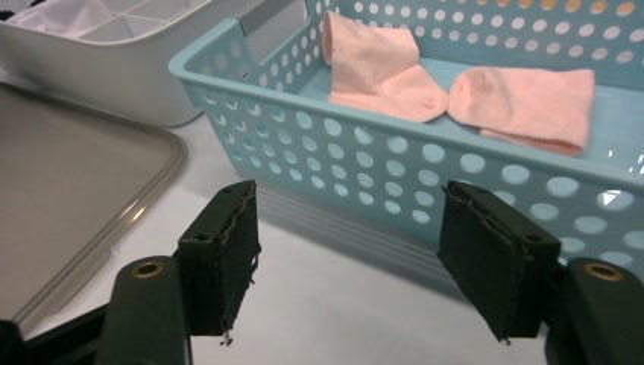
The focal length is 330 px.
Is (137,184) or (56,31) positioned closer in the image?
(137,184)

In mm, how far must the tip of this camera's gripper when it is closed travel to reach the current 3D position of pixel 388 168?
46

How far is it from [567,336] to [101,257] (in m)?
0.226

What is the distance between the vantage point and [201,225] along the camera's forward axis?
0.074 metres

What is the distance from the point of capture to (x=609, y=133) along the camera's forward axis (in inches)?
8.61

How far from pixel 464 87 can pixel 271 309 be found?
0.696 feet

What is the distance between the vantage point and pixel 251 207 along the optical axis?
0.300 feet

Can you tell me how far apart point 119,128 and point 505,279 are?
1.010ft

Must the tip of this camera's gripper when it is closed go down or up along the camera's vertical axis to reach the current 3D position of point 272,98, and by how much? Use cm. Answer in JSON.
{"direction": "up", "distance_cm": 4.4}

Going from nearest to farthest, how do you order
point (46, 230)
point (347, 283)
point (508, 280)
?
point (508, 280), point (347, 283), point (46, 230)

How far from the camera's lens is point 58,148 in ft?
0.895

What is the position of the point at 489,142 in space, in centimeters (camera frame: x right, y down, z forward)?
(5.9, -1.4, 11.5)

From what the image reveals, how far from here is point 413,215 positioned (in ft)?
0.554

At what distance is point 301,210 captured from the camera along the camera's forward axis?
206mm

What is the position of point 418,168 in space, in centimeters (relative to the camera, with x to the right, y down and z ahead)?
(4.2, -0.6, 14.1)

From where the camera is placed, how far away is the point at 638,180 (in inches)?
3.90

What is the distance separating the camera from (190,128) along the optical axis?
0.274m

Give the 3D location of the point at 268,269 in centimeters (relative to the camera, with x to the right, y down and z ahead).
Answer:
(-2.9, 4.8, 18.2)

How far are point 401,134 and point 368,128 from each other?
1.5 centimetres

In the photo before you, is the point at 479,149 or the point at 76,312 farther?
the point at 76,312

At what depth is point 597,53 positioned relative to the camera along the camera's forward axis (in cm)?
24.2

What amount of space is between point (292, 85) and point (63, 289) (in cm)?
20.7

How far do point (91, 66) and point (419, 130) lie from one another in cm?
25.1

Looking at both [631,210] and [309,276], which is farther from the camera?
[309,276]

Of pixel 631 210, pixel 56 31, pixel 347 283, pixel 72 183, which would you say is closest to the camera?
pixel 631 210

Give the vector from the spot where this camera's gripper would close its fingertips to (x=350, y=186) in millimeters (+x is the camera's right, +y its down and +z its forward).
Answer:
(7, -5, 65)

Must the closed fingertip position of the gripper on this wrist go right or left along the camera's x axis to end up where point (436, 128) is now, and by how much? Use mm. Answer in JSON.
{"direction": "right", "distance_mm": 34}
